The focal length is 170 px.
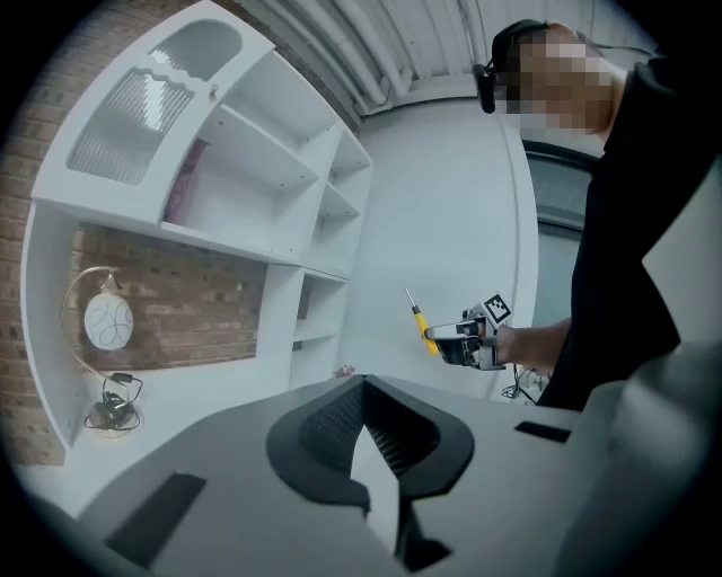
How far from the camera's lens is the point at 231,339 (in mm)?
645

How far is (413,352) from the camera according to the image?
0.811 m

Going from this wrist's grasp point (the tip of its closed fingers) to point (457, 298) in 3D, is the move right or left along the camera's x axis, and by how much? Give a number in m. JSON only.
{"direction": "right", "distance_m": 0.449}

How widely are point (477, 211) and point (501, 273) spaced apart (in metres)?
0.336

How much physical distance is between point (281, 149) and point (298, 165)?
0.279 feet

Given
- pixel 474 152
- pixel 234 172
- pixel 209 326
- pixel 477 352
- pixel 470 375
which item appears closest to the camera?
pixel 477 352

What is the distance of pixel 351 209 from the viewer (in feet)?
2.513

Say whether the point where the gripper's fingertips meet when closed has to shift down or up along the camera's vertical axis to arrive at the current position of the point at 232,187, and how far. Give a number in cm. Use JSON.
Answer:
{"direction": "up", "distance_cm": 42.9}

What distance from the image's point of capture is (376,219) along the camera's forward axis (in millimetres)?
1002

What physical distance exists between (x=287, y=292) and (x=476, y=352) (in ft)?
1.958

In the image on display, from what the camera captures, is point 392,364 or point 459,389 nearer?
point 459,389

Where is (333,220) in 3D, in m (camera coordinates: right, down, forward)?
(-0.151, -0.370, 0.889)

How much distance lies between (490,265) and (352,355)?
0.877 m

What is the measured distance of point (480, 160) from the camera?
0.724 m

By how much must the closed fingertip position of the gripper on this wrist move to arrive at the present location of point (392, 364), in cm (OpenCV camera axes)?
(15.7, 35.6, 74.2)

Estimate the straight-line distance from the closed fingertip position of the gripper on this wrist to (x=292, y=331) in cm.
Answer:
52.8

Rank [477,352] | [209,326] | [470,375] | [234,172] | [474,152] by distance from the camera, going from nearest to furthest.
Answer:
[477,352] < [234,172] < [209,326] < [470,375] < [474,152]

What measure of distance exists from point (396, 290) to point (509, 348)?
63.5 centimetres

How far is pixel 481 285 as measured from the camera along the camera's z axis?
69.9 cm

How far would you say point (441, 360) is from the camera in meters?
0.742

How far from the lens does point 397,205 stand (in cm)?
94.1

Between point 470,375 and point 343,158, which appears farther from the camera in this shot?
point 343,158

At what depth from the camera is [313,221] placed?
1.856 ft

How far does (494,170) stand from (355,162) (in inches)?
30.62

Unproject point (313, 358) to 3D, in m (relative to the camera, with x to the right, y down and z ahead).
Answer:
(-0.256, 0.382, 0.855)

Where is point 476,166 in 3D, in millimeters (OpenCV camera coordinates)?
(655, -692, 734)

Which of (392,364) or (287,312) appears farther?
(392,364)
